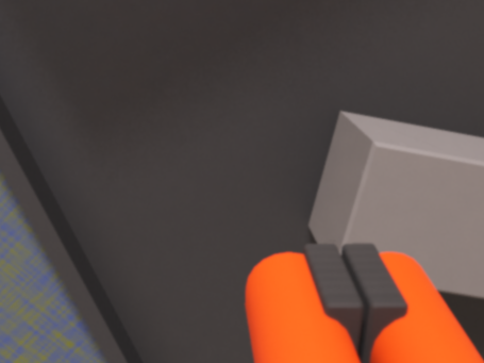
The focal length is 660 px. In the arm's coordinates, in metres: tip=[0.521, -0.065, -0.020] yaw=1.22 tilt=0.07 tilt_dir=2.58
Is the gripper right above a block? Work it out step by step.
Block: at (456, 208)
Spot straight below the gripper: (275, 173)
Gap right in the image ≈ 0.035 m
Gap up in the image ≈ 0.002 m
Image right, in the arm's axes = (cos(yaw), sin(yaw)) = (cos(1.22), sin(1.22)) = (0.344, 0.939)
Image up, in the arm's axes = (-sin(yaw), cos(yaw)) = (-0.939, 0.344)
Move = gap right × image right + gap up × image up = 0.035 × (0.344, 0.939) + 0.002 × (-0.939, 0.344) = (0.010, 0.034) m
Target = tip + move = (0.521, -0.065) + (0.010, 0.034) = (0.531, -0.031) m
Distance to move = √(0.010² + 0.034²) = 0.035 m
Lined up (within 0.02 m)? 0.035 ≥ 0.02, so no
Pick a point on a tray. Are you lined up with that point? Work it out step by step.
Tray: at (236, 118)
Spot straight below the gripper: (275, 173)
Gap right in the image ≈ -0.011 m
Gap up in the image ≈ 0.015 m
Image right, in the arm's axes = (cos(yaw), sin(yaw)) = (cos(1.22), sin(1.22)) = (0.344, 0.939)
Image up, in the arm's axes = (-sin(yaw), cos(yaw)) = (-0.939, 0.344)
Move = gap right × image right + gap up × image up = -0.011 × (0.344, 0.939) + 0.015 × (-0.939, 0.344) = (-0.018, -0.005) m
Target = tip + move = (0.521, -0.065) + (-0.018, -0.005) = (0.503, -0.070) m
Distance to move = √((-0.018)² + (-0.005)²) = 0.019 m
Lined up (within 0.02 m)? 0.019 < 0.02, so yes
